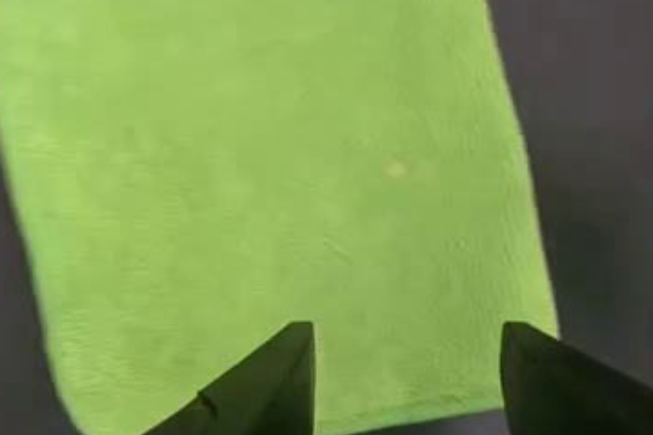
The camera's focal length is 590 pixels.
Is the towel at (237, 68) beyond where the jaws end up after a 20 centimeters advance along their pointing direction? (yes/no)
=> No.
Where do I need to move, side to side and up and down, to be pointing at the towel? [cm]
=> Left: 4.5 centimeters; up: 4.4 centimeters.
